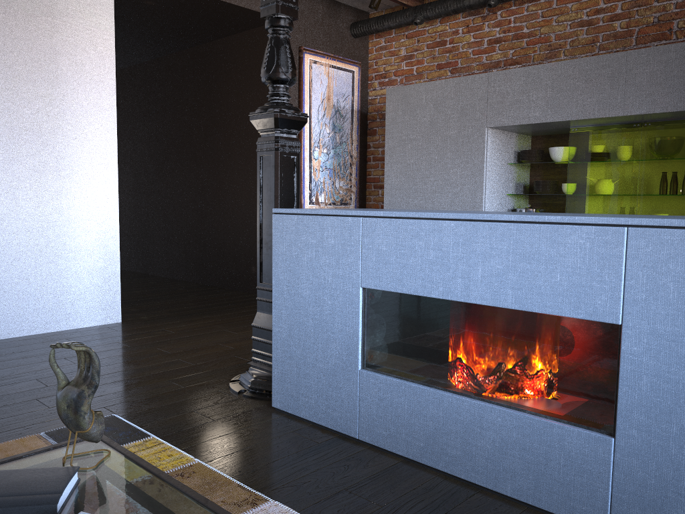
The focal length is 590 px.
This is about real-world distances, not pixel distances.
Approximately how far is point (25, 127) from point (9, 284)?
976 mm

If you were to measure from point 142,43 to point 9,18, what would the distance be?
2.46 metres

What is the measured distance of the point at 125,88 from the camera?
704 cm

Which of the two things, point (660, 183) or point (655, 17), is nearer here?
point (660, 183)

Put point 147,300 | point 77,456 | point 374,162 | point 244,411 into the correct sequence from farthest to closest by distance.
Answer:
point 374,162 → point 147,300 → point 244,411 → point 77,456

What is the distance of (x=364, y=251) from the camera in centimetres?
207

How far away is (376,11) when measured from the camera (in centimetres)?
579

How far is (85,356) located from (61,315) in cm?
322

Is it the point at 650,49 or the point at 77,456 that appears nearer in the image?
the point at 77,456

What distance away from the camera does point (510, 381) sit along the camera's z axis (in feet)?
5.71

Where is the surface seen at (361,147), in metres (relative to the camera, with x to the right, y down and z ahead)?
(0.19, -1.13, 5.91)

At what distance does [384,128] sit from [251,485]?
4505mm

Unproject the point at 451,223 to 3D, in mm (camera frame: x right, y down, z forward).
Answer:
(334, -116, 1823)

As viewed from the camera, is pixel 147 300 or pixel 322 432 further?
pixel 147 300

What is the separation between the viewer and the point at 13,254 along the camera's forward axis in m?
3.67

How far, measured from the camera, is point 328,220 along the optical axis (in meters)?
2.19

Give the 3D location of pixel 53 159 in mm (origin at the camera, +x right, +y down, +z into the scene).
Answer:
(-1848, -648, 3798)

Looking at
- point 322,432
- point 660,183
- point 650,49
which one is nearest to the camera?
point 322,432

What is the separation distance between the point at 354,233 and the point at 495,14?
3642 mm

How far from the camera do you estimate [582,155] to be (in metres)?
4.14

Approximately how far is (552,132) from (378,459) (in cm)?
335

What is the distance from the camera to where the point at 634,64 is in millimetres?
3565

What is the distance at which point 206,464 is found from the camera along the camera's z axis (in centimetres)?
194
